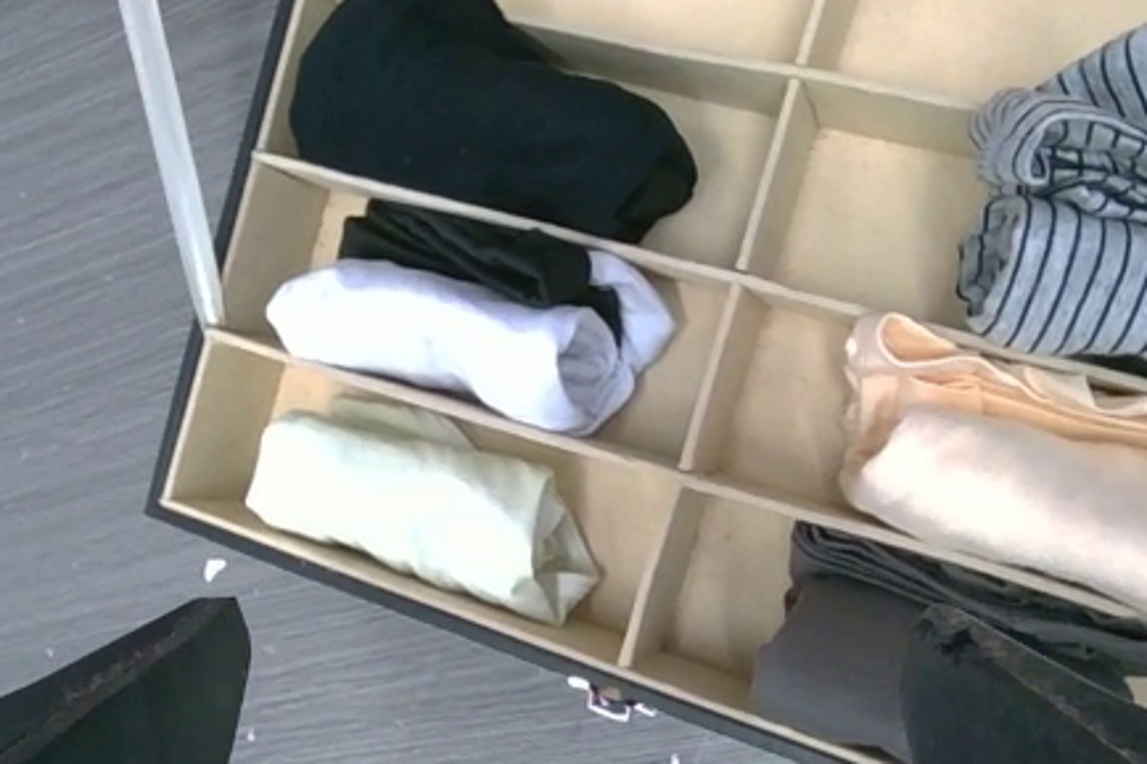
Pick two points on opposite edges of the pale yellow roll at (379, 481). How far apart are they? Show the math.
True size ≈ 10.9 cm
Edge pixels: (263, 440), (592, 558)
Size in pixels = √((592 − 263)² + (558 − 440)²) = 350 px
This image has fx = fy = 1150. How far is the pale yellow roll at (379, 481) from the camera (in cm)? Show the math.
Depth = focal length × true size / size in pixels = 1150 × 10.9 / 350 = 35.8 cm
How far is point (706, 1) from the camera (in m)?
0.362
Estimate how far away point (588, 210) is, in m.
0.322
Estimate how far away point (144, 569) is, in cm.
43.1
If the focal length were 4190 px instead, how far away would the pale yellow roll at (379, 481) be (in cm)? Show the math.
Depth = focal length × true size / size in pixels = 4190 × 10.9 / 350 = 130.5 cm
